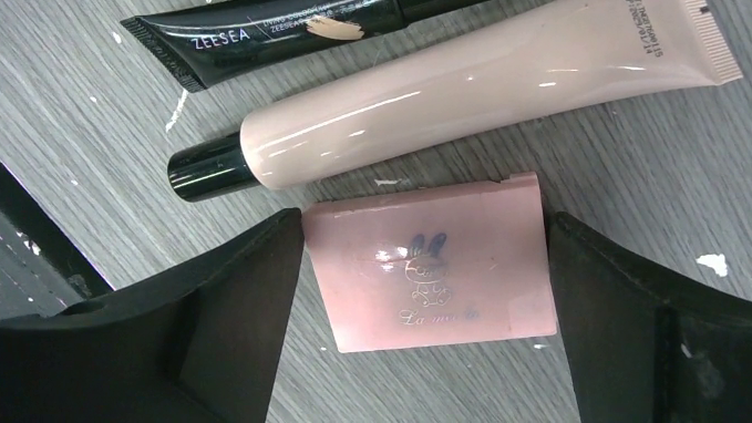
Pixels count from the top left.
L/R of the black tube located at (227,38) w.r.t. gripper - left
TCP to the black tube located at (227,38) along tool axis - 22 mm
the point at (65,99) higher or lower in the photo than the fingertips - higher
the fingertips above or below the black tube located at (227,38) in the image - below
